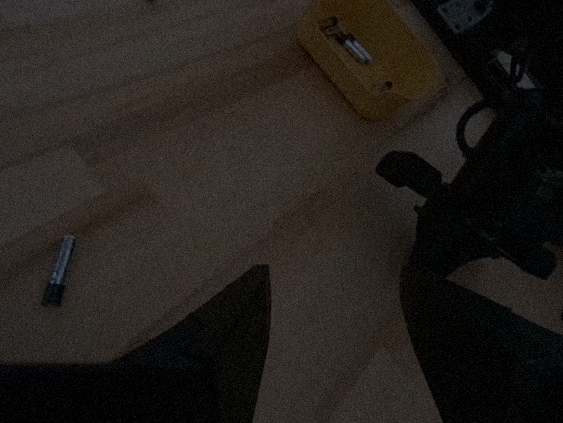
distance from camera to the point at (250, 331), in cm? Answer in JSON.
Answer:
{"result_cm": 8.0}
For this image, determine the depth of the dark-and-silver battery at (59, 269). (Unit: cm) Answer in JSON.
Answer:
{"result_cm": 23.4}
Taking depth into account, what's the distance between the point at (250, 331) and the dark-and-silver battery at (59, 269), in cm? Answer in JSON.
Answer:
{"result_cm": 20.0}
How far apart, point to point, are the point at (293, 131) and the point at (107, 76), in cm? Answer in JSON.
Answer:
{"result_cm": 16.4}
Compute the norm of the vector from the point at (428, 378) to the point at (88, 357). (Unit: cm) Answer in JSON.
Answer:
{"result_cm": 21.4}
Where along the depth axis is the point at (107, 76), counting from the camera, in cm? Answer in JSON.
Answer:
{"result_cm": 30.2}
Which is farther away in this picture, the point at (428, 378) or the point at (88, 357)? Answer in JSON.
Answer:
{"result": "point at (88, 357)"}
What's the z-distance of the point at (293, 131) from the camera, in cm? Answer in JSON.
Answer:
{"result_cm": 36.9}
